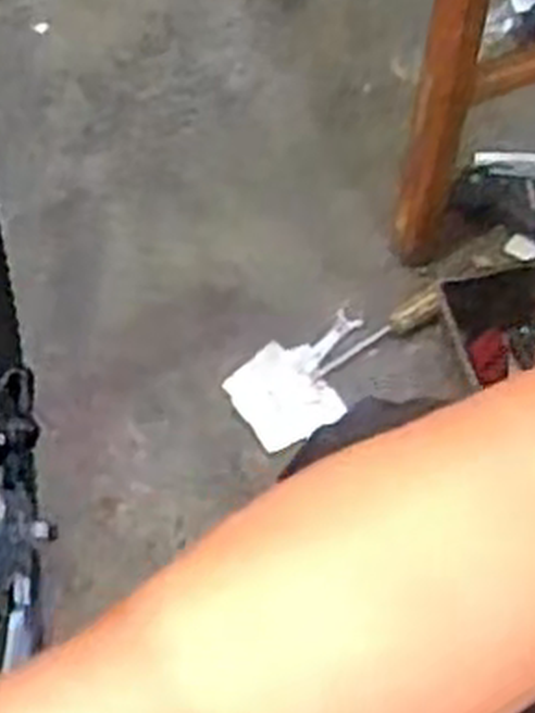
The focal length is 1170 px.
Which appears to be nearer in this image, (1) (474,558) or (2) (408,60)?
(1) (474,558)

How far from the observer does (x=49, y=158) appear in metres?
1.28

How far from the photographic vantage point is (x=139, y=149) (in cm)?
126.7

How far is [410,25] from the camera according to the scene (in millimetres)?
1322

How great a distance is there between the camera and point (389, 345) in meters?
1.09

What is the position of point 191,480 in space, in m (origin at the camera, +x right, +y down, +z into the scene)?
(-0.067, 0.105, 1.055)

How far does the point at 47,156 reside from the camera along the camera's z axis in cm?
127.8

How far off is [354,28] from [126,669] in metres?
1.16

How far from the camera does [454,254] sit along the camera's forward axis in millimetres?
1126

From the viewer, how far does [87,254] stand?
1200mm

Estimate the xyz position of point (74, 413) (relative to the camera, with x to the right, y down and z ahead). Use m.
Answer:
(-0.180, 0.052, 1.117)

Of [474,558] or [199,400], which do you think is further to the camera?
[199,400]

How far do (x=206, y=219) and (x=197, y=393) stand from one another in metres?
0.20

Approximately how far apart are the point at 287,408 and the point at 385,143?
0.33 metres

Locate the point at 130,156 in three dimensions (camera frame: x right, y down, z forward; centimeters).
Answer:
(-15.0, -21.7, 126.0)

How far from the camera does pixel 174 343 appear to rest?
1148mm

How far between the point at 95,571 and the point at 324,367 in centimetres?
26.5

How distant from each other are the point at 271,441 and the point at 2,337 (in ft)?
0.87

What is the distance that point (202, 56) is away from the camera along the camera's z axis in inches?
53.48

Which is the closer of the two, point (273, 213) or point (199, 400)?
point (199, 400)

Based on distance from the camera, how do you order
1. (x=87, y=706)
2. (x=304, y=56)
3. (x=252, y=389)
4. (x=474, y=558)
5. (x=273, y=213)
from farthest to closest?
(x=304, y=56), (x=273, y=213), (x=252, y=389), (x=474, y=558), (x=87, y=706)

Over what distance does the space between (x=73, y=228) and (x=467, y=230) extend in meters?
0.41

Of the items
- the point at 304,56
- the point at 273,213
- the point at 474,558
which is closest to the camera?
the point at 474,558
